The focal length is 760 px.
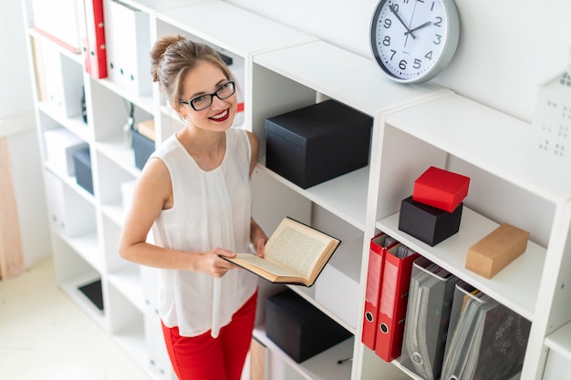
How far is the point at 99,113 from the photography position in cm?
310

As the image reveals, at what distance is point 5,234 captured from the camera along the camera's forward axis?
3850mm

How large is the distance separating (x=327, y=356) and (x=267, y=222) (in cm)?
52

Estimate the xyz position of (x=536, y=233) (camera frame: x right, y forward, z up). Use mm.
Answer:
(658, 1979, -115)

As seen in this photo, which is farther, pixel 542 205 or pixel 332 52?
pixel 332 52

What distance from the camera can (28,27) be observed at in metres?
3.25

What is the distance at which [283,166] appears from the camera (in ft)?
7.43

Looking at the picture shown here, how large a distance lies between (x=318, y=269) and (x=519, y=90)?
722 mm

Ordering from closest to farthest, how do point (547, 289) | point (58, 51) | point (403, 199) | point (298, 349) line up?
point (547, 289) → point (403, 199) → point (298, 349) → point (58, 51)

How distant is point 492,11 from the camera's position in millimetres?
1893

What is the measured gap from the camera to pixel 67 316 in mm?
3662

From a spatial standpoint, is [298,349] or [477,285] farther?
[298,349]

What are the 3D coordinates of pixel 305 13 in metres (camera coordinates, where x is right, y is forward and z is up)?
(0.06, 2.44, 0.57)

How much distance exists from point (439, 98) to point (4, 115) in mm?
2393

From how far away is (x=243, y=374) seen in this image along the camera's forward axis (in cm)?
292

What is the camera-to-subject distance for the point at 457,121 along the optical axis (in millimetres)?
1867

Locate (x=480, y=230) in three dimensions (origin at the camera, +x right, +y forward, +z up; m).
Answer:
(0.52, 2.03, -0.11)

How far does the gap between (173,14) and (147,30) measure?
0.23m

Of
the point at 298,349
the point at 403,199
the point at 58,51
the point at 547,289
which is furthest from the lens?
the point at 58,51

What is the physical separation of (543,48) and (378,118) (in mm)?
424

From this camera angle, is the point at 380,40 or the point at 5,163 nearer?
the point at 380,40

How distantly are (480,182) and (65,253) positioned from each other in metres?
2.42

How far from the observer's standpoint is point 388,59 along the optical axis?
2105mm
